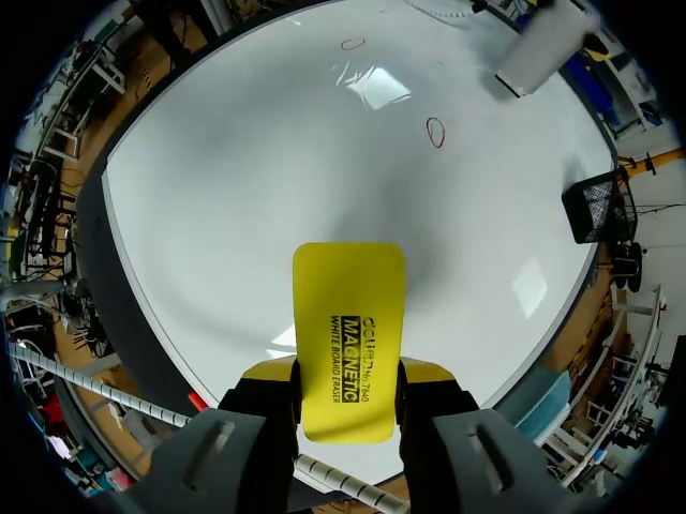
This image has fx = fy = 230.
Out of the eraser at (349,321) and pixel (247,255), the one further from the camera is pixel (247,255).
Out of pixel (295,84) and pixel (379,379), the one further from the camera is pixel (295,84).
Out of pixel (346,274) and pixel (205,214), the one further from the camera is pixel (205,214).
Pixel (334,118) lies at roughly 176 millimetres from the camera.
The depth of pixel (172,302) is 167 millimetres.
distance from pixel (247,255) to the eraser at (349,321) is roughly 121 millimetres
